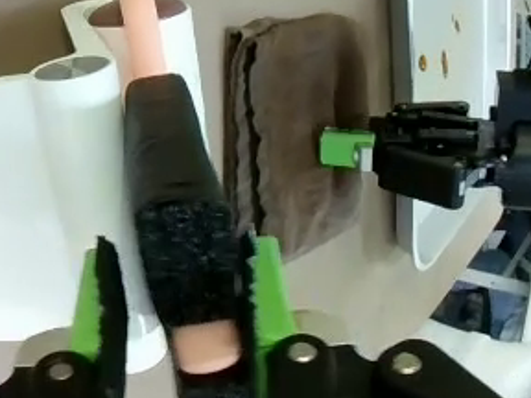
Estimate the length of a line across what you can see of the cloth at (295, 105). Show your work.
Real size ≈ 15.8 cm
Edges: (291, 257), (298, 19)
Apparent size = √((298 - 291)² + (257 - 19)²) = 238 px
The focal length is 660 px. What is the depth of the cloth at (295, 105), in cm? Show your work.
Depth = focal length · real size / apparent size = 660 · 15.8 / 238 = 43.8 cm
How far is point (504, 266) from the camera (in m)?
2.189
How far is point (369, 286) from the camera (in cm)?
57.3
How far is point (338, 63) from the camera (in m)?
0.448
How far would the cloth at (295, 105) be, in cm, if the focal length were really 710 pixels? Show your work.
Depth = focal length · real size / apparent size = 710 · 15.8 / 238 = 47.1 cm
